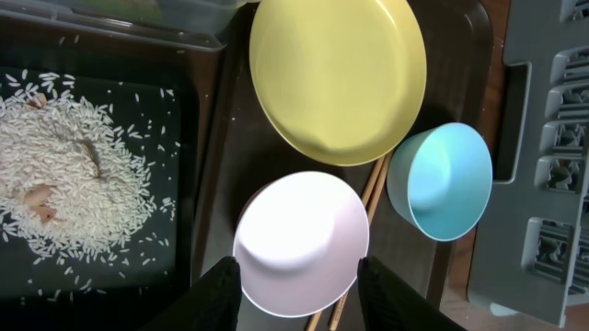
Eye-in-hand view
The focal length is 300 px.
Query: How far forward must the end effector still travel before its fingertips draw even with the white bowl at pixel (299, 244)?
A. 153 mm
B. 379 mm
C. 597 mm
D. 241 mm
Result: A. 153 mm
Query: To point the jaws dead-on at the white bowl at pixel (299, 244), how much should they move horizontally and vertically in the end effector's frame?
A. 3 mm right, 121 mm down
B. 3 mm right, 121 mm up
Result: A. 3 mm right, 121 mm down
